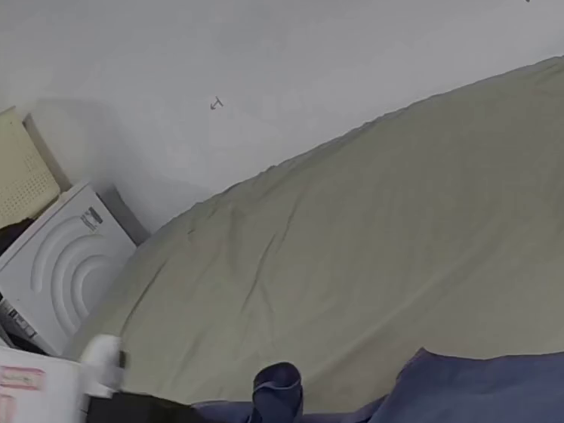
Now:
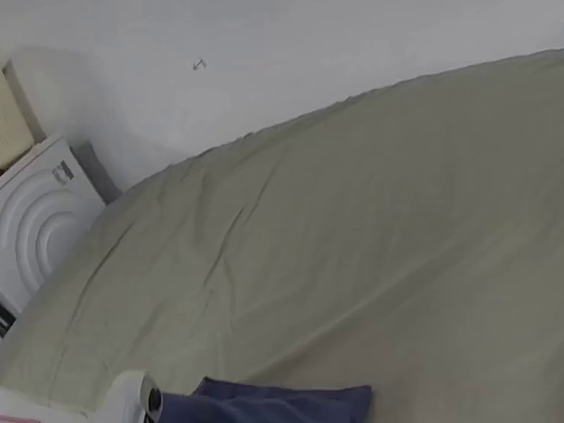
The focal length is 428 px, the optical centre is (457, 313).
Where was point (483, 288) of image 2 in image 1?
[505, 287]
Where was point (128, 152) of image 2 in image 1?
[155, 195]
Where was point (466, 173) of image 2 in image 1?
[481, 183]
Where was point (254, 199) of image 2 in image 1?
[283, 227]
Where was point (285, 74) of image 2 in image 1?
[301, 106]
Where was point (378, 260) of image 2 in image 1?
[406, 271]
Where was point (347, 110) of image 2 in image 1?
[364, 135]
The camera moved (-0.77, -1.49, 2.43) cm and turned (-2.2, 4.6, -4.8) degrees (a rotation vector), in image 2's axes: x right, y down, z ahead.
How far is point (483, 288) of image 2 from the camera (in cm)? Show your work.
Match in image 1: (505, 287)
Lens distortion: small
With the camera's turn undone = (505, 287) rotated by (2.2, -4.6, 4.8) degrees = (473, 273)
Shift in y = 273 - 288 = -15 px
Pixels from centre = 273 - 313 = -40 px
Depth = (focal length × move down - pixels from centre × move ahead) / shift = (428 × (-1.49) - (-40) × 2.43) / (-15) = (-637.72 - (-97.2)) / (-15) = -540.52 / (-15) = 36.0 cm
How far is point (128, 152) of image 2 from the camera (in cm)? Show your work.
Match in image 1: (155, 195)
Lens distortion: too large to triangulate
Estimated depth ≈ 120.1 cm
